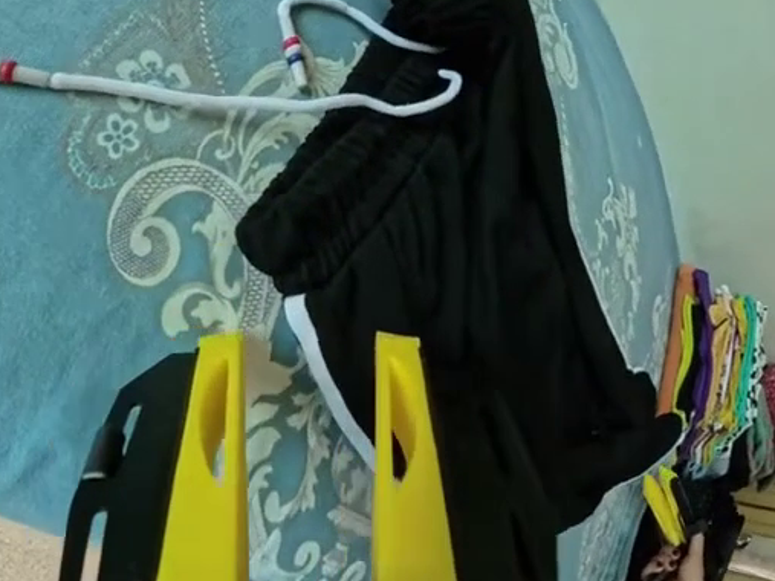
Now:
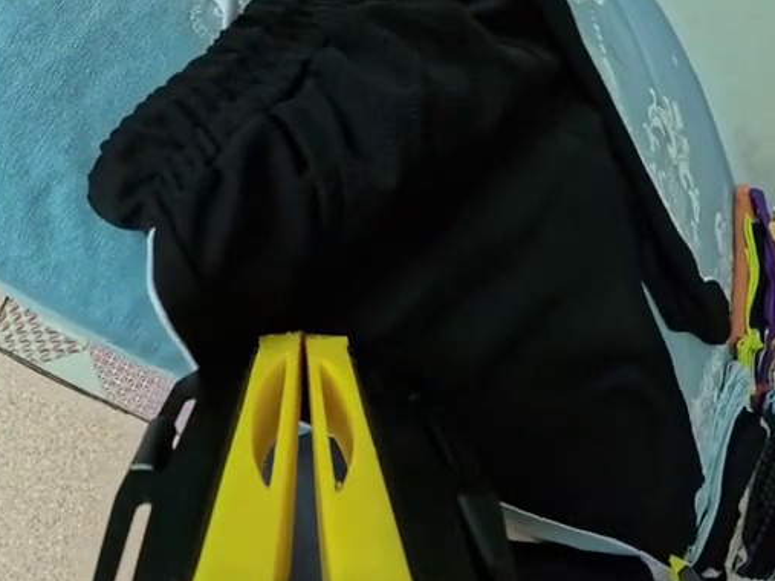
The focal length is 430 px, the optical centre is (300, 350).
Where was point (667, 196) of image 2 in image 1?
[606, 293]
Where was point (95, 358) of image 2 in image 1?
hidden
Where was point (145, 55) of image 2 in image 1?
[6, 209]
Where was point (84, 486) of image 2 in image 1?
out of view
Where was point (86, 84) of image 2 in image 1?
out of view
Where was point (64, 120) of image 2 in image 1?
out of view
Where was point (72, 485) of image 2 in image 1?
out of view
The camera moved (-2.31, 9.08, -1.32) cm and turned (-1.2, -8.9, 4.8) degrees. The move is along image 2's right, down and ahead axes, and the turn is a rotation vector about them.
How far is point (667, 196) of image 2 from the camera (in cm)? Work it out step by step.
Same point in image 1: (606, 293)
Lens distortion: too large to triangulate
Depth ≈ 46.0 cm
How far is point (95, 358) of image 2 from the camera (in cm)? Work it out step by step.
Same point in image 1: hidden, so can't triangulate
Depth ≈ 66.9 cm
